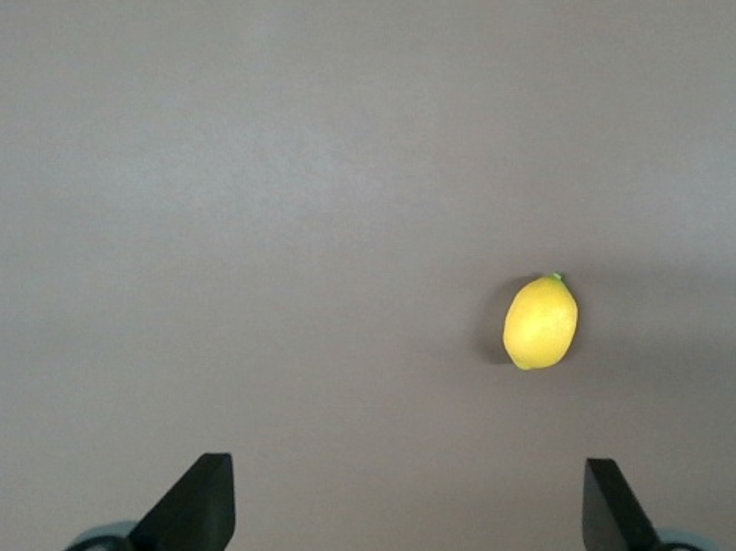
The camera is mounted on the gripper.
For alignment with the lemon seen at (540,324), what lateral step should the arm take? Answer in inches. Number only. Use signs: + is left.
-3.6
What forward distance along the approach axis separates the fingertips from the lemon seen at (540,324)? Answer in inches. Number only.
14.5
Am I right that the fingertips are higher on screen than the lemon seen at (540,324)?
no
